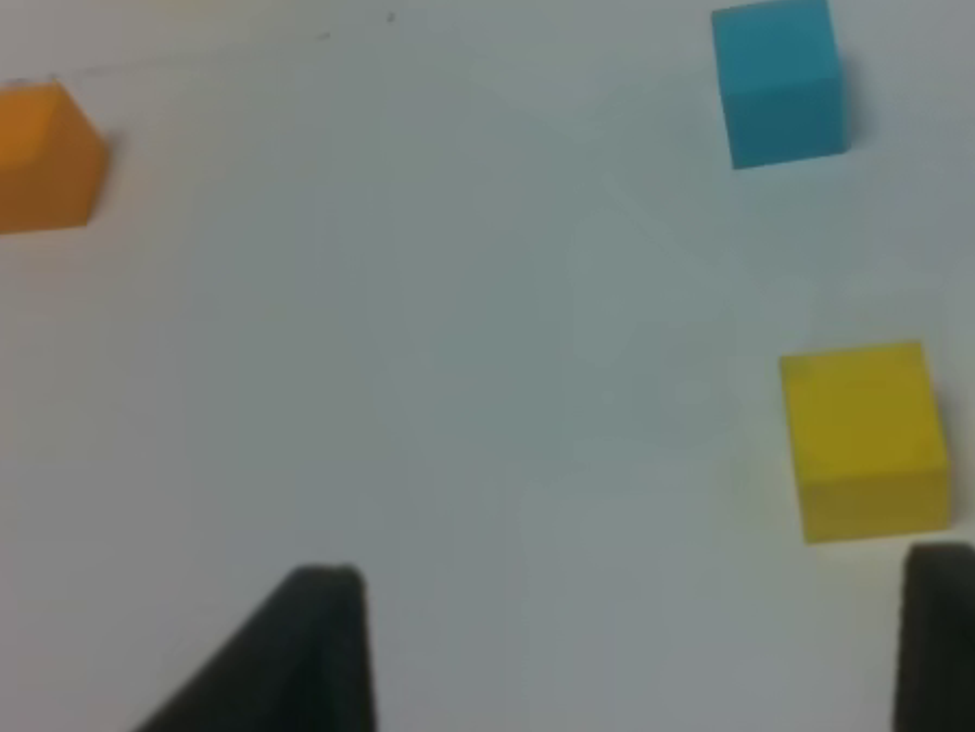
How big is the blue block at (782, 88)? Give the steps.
True span ≈ 5.4 cm
Opposite edges: (768, 3), (794, 160)
Apparent span = √((794 − 768)² + (160 − 3)²) = 159 px
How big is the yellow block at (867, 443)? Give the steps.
True span ≈ 5.2 cm
Opposite edges: (856, 350), (879, 535)
Apparent span = √((879 − 856)² + (535 − 350)²) = 186 px
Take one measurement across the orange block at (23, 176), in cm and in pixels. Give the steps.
True span ≈ 5.2 cm
Opposite edges: (16, 90), (28, 228)
Apparent span = √((28 − 16)² + (228 − 90)²) = 139 px
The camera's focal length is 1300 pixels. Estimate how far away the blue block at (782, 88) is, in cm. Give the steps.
Distance from the camera = focal length × true span / apparent span = 1300 × 5.4 / 159 = 44.2 cm
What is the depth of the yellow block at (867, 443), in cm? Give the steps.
Distance from the camera = focal length × true span / apparent span = 1300 × 5.2 / 186 = 36.3 cm
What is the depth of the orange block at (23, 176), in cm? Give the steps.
Distance from the camera = focal length × true span / apparent span = 1300 × 5.2 / 139 = 48.6 cm
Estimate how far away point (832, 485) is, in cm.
35.1
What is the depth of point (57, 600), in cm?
40.8
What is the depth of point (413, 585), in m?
0.387
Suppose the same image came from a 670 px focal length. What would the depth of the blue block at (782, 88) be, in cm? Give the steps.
Distance from the camera = focal length × true span / apparent span = 670 × 5.4 / 159 = 22.8 cm
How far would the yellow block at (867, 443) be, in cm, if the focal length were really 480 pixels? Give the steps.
Distance from the camera = focal length × true span / apparent span = 480 × 5.2 / 186 = 13.4 cm
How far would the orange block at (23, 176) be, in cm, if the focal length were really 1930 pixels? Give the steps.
Distance from the camera = focal length × true span / apparent span = 1930 × 5.2 / 139 = 72.2 cm
